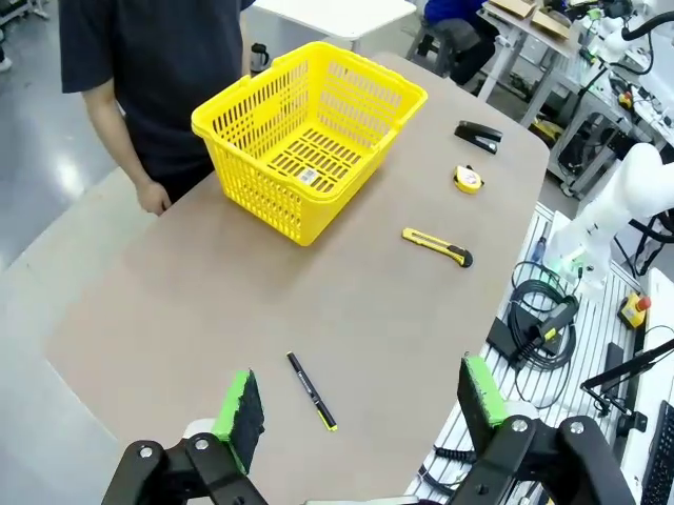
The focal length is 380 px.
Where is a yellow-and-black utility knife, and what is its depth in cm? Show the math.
Location: (437, 247)
Opposite edges: (404, 229), (472, 262)
Span in the image = √((472 − 404)² + (262 − 229)²) = 76 px
Real span ≈ 14.5 cm
Depth = focal length × real span ÷ span in the image = 380 × 14.5 ÷ 76 = 72.5 cm
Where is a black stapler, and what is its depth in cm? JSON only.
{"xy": [478, 136], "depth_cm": 88.2}
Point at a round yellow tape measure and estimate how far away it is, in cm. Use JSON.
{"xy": [468, 180], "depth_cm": 79.3}
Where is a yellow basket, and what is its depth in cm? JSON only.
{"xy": [309, 136], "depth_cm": 79.3}
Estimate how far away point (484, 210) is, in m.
0.784
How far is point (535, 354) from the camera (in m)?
0.772
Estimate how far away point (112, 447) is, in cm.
113.3
